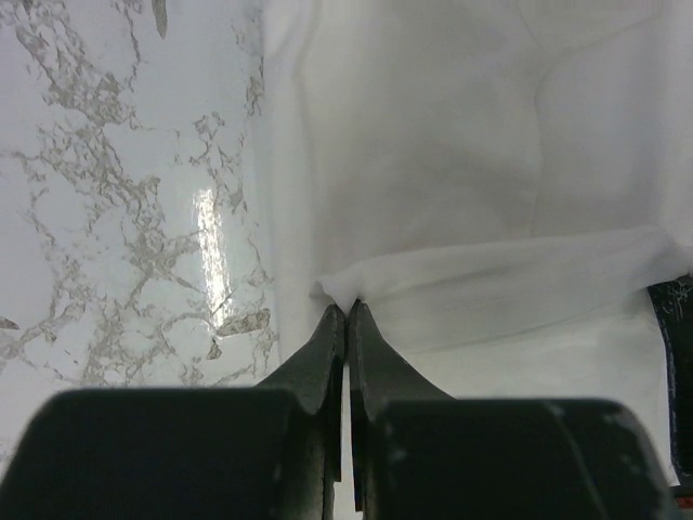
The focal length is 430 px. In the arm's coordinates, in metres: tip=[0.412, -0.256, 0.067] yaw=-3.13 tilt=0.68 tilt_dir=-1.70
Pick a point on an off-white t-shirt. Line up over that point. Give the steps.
Off-white t-shirt: at (466, 152)
Where the gripper would land: (339, 284)
Error right in the picture ≈ 0.056 m
Error up in the picture ≈ 0.057 m
Picture right, in the arm's axes = (cos(yaw), sin(yaw)) = (cos(-3.13), sin(-3.13)) = (-1.000, -0.012)
Picture up, in the arm's axes = (-sin(yaw), cos(yaw)) = (0.012, -1.000)
Move = error right * picture right + error up * picture up = 0.056 * (-1.000, -0.012) + 0.057 * (0.012, -1.000) = (-0.055, -0.058) m
Goal = tip + move = (0.412, -0.256) + (-0.055, -0.058) = (0.357, -0.314) m
Length of the move = sqrt((-0.055)^2 + (-0.058)^2) = 0.080 m
Lined up already (within 0.02 m)? 0.080 >= 0.02, so no
